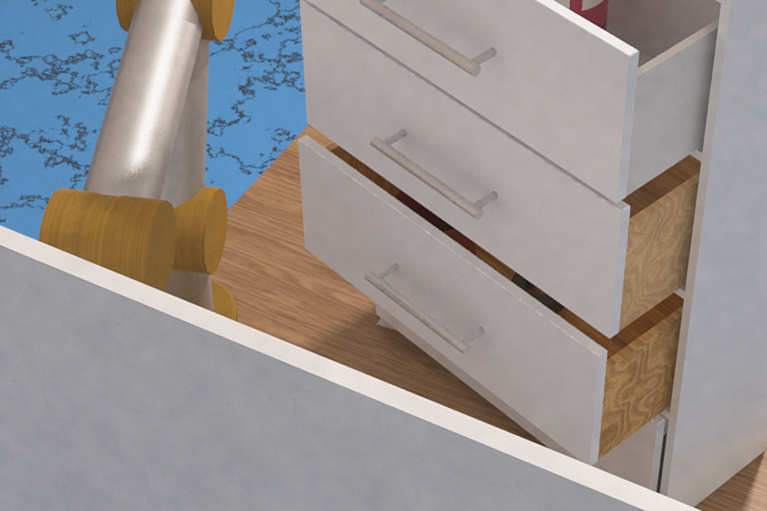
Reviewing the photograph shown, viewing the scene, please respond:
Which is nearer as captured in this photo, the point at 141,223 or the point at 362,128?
the point at 141,223

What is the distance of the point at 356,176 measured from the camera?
1.91 meters

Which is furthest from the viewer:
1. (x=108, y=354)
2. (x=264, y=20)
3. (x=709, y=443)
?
(x=264, y=20)

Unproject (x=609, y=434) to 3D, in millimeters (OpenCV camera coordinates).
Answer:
(220, 174, 1824)

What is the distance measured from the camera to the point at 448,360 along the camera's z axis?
7.046 ft

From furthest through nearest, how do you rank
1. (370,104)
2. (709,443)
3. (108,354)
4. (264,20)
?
(264,20), (709,443), (370,104), (108,354)

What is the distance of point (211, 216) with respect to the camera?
2.08m

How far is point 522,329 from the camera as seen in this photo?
179.9 cm

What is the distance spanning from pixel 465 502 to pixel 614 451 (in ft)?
1.60

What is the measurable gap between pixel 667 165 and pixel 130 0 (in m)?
0.66

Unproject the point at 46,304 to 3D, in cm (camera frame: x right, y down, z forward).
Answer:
(-29.6, 4.3, 165.1)

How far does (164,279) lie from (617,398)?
450mm

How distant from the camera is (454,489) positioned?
1510mm

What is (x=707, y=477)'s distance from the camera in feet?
6.57

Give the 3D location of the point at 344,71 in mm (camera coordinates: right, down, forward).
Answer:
(-38, -181, 1848)

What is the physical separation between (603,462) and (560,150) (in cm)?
49.3

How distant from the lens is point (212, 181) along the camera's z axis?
3693 millimetres

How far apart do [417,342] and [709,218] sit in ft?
1.85

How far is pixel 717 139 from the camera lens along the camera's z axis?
5.350ft

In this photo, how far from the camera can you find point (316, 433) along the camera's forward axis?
5.117 feet

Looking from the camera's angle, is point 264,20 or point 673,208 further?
point 264,20

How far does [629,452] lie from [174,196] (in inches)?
22.29

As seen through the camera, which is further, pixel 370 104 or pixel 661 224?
pixel 370 104
